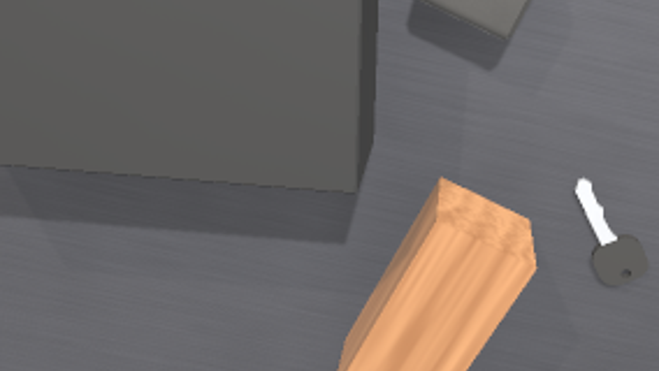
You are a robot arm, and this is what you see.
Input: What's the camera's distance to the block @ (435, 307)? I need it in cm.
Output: 24.9 centimeters
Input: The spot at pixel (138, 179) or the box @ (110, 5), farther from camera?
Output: the spot at pixel (138, 179)
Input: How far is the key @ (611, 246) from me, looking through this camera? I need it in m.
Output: 0.259 meters
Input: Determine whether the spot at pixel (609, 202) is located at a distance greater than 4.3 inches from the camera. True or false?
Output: true
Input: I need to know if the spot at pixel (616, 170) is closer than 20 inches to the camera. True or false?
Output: true
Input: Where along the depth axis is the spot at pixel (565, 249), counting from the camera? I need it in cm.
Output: 26.7 centimeters
